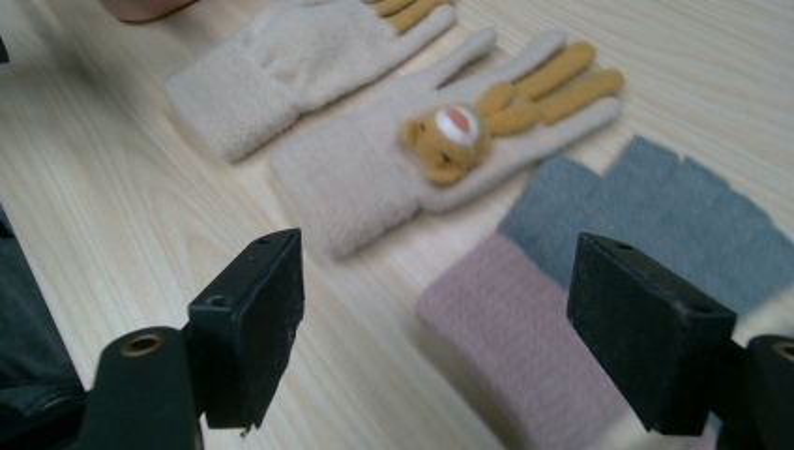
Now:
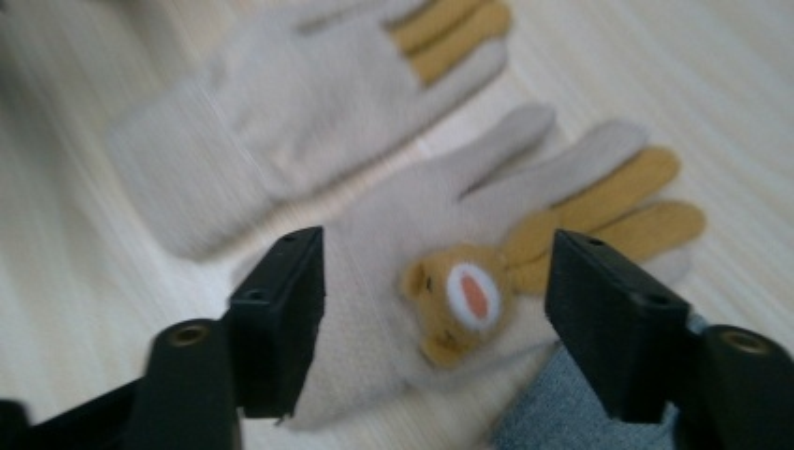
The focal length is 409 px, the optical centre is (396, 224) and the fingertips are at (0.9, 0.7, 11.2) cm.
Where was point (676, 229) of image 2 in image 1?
[605, 83]
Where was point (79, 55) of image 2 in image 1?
[134, 52]
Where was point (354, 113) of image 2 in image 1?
[350, 49]
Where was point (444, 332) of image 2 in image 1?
[441, 156]
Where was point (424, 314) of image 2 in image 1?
[423, 151]
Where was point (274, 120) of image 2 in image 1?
[292, 56]
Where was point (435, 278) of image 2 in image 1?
[426, 122]
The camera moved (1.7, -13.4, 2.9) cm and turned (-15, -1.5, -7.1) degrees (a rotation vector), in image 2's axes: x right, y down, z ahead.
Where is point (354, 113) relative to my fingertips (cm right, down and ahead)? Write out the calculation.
In image 1: (350, 49)
Lens distortion: small
With the camera's turn undone = (350, 49) rotated by (15, 1.5, 7.1) degrees = (387, -101)
Disparity in y = -101 − 113 = -214 px
Pixels from centre = -101 − 224 = -325 px
Depth = (focal length × move down − pixels from centre × move ahead) / disparity = (409 × (-13.4) − (-325) × 2.9) / (-214) = (-5480.6 − (-942.5)) / (-214) = -4538.1 / (-214) = 21.2 cm
Right of the camera = (x − centre x) × depth / focal length = (354 − 396) × 21.2 / 409 = -2.2 cm
Down from the camera = (y − centre y) × depth / focal length = (113 − 224) × 21.2 / 409 = -5.8 cm
From the fingertips = (right, down, depth) − fingertips = (-2.2, -5.8, 21.2) − (0.9, 0.7, 11.2) = (-3.1, -6.5, 10.0) cm
Between the fingers? no
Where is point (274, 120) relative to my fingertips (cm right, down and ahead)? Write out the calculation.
In image 1: (292, 56)
Lens distortion: small
With the camera's turn undone = (292, 56) rotated by (15, 1.5, 7.1) degrees = (319, -100)
Disparity in y = -100 − 120 = -220 px
Pixels from centre = -100 − 224 = -324 px
Depth = (focal length × move down − pixels from centre × move ahead) / disparity = (409 × (-13.4) − (-324) × 2.9) / (-220) = (-5480.6 − (-939.6)) / (-220) = -4541 / (-220) = 20.6 cm
Right of the camera = (x − centre x) × depth / focal length = (274 − 396) × 20.6 / 409 = -6.1 cm
Down from the camera = (y − centre y) × depth / focal length = (120 − 224) × 20.6 / 409 = -5.2 cm
From the fingertips = (right, down, depth) − fingertips = (-6.1, -5.2, 20.6) − (0.9, 0.7, 11.2) = (-7.0, -5.9, 9.4) cm
Between the fingers? no
